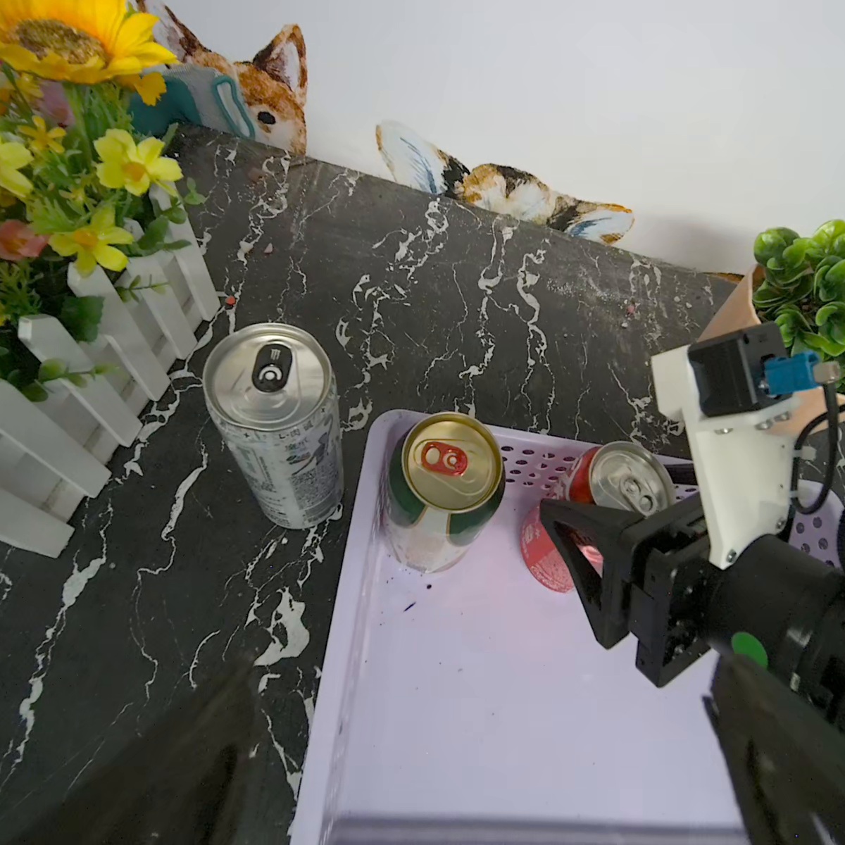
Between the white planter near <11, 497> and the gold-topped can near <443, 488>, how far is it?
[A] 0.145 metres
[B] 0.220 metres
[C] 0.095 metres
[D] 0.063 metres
[B] 0.220 metres

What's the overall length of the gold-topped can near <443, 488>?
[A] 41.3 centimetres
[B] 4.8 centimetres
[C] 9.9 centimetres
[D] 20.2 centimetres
[C] 9.9 centimetres

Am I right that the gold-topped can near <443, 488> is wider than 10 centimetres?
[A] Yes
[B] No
[B] No

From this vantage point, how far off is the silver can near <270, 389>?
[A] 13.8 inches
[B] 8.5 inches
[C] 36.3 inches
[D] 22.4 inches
[B] 8.5 inches

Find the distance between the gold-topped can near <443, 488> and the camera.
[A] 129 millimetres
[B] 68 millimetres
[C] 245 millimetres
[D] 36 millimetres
[C] 245 millimetres

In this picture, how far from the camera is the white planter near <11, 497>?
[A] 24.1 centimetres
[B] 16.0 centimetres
[A] 24.1 centimetres

